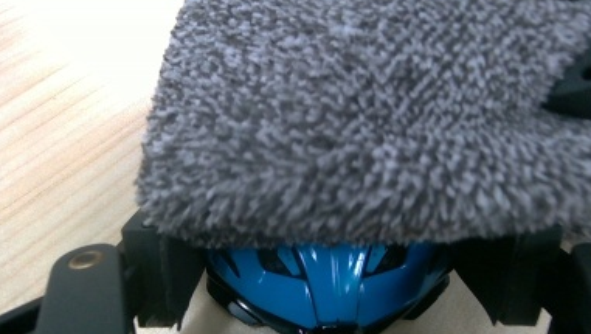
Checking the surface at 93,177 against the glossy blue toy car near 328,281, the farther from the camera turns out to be the surface at 93,177.
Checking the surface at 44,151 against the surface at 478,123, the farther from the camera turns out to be the surface at 44,151.
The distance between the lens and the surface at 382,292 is 72 mm.
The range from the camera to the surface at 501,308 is 66 mm.
